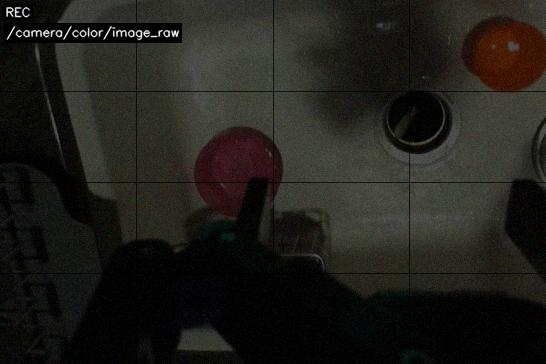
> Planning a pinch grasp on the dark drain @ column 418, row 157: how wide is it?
107 millimeters
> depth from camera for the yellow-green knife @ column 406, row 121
606 millimeters
